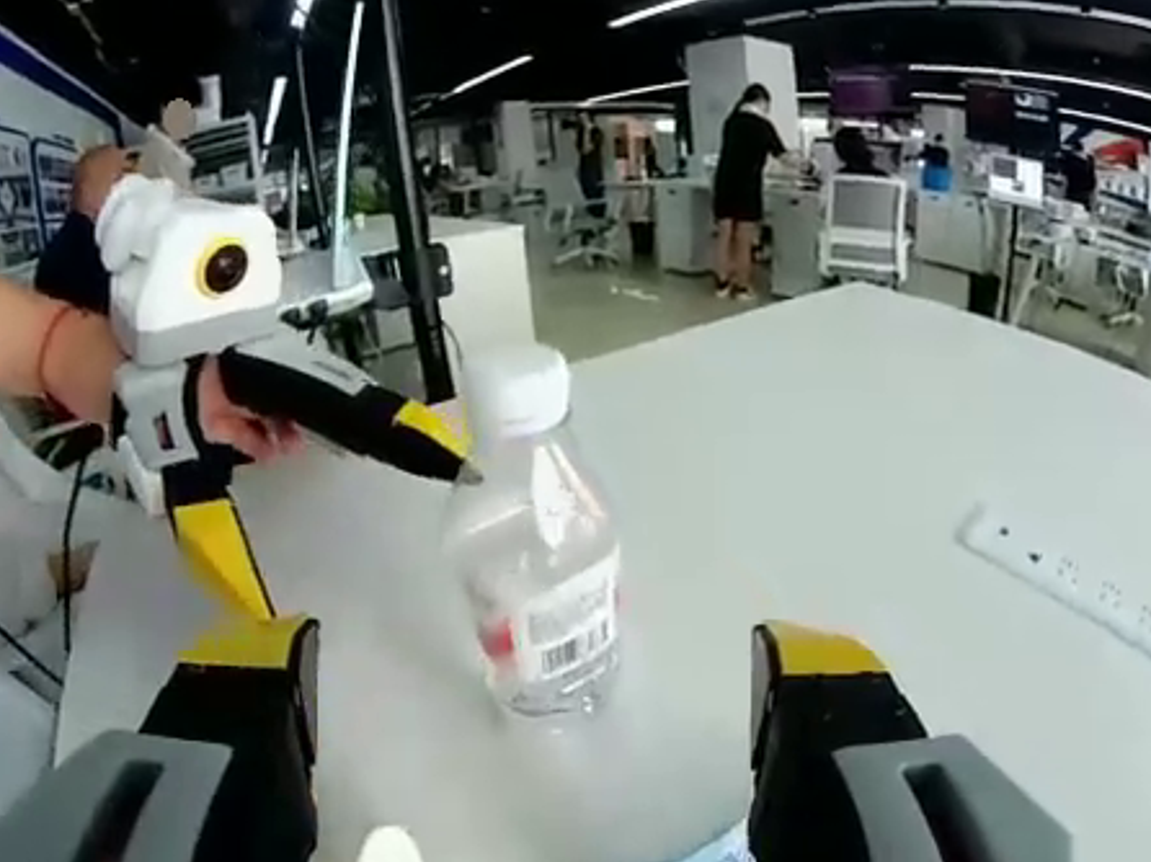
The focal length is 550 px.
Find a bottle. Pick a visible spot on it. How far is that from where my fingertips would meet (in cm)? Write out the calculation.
Where the fingertips would meet: at (574, 612), depth ~ 12.8 cm
Bottle: at (530, 530), depth ~ 16.2 cm
Ahead = object depth - fingertip depth = 16.2 - 12.8 = 3.4 cm
Right of the fingertips ~ -1.1 cm
Down from the fingertips ~ -1.3 cm
Distance = sqrt(ahead**2 + right**2 + down**2) = sqrt(3.4**2 + (-1.1)**2 + (-1.3)**2) = 3.8 cm
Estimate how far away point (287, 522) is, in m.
0.39
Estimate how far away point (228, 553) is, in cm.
15.0
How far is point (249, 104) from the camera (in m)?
4.00
